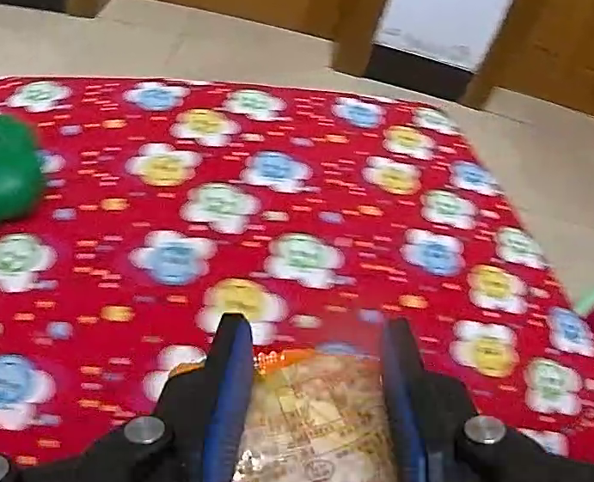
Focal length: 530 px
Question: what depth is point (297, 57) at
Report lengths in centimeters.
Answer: 159.9 cm

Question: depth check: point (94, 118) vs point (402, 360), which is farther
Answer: Point (94, 118)

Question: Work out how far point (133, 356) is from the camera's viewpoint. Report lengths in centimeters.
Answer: 23.2 cm

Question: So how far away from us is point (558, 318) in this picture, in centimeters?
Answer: 31.0 cm

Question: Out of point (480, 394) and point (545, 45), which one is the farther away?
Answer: Point (545, 45)

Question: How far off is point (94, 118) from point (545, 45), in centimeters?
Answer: 184.9 cm

